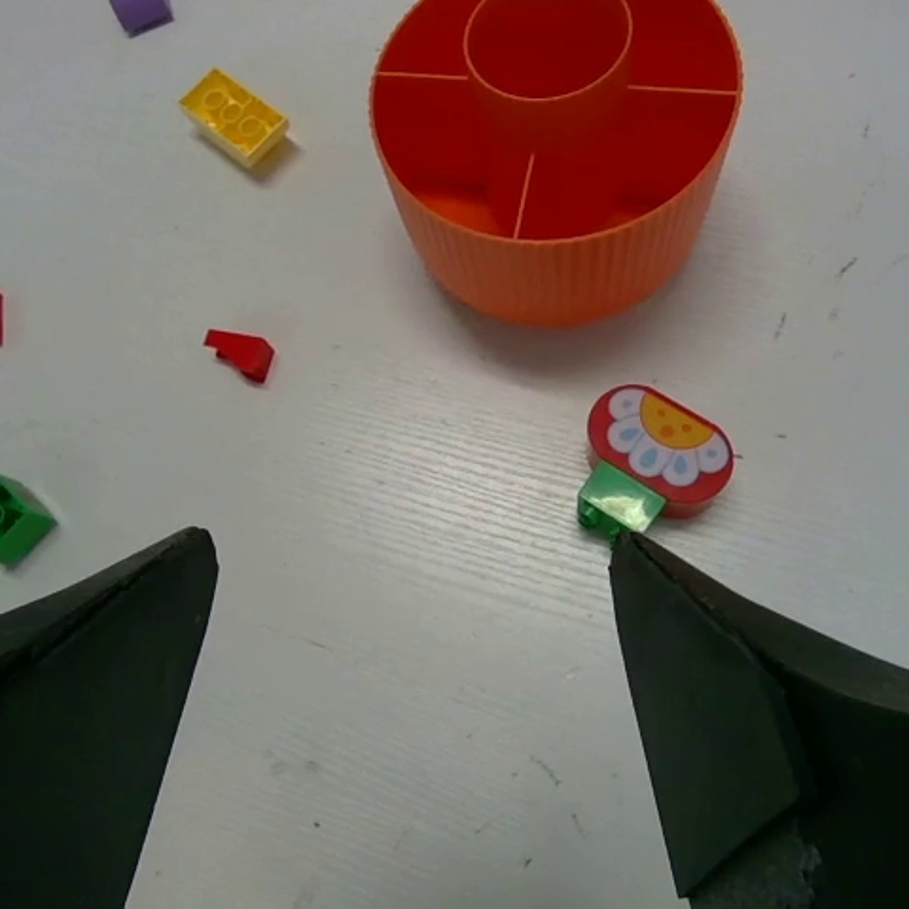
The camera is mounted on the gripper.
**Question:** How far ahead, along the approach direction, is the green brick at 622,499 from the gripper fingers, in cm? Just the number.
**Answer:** 10

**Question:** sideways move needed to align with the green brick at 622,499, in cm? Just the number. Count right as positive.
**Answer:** +8

